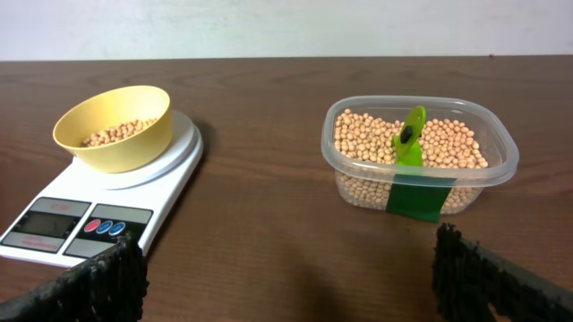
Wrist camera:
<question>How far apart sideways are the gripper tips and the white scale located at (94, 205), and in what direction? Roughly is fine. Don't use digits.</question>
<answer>Eight inches to the left</answer>
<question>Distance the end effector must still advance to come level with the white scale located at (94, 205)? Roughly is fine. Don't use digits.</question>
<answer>Seven inches</answer>
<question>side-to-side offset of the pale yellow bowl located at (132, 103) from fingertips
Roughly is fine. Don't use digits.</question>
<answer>Seven inches to the left</answer>
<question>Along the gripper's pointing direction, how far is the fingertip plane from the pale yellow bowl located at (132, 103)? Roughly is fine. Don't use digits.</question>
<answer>Eleven inches</answer>
